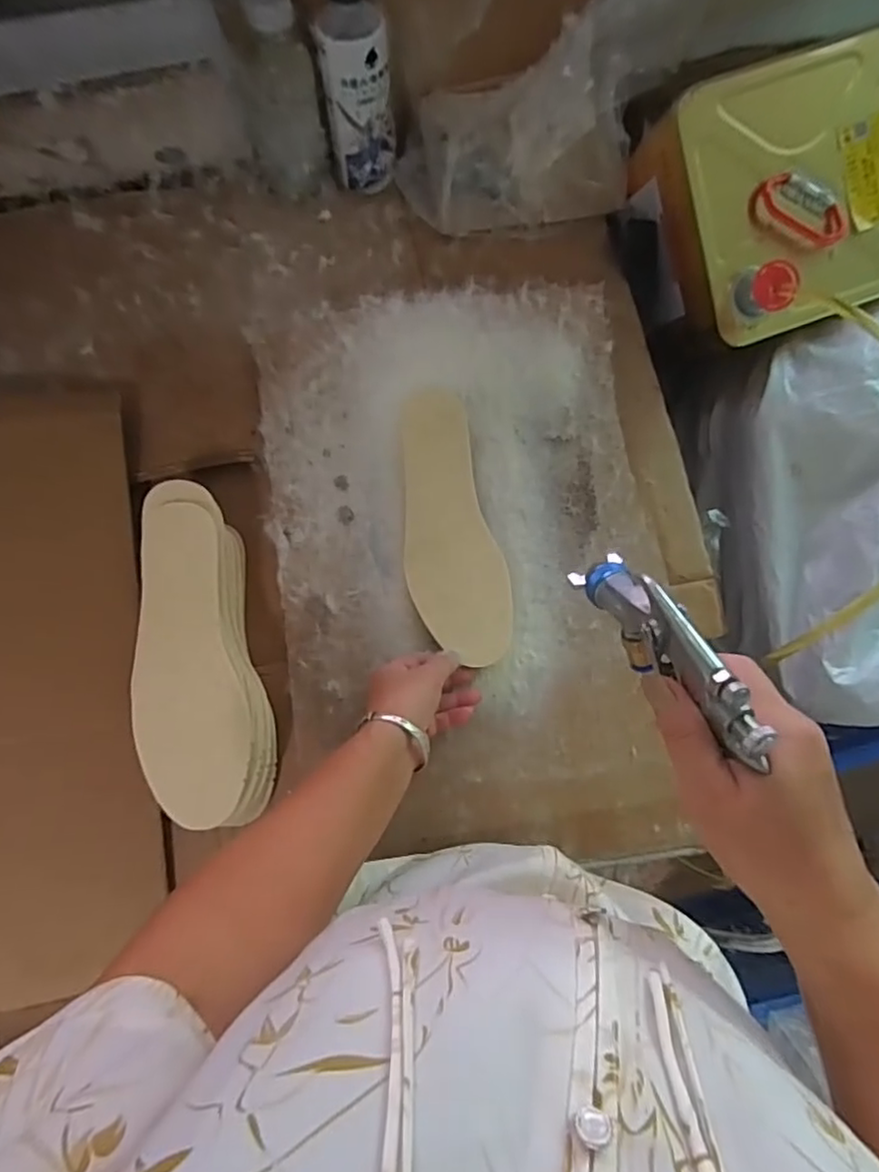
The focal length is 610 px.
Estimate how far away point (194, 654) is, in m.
0.509
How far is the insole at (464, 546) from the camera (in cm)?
57.9
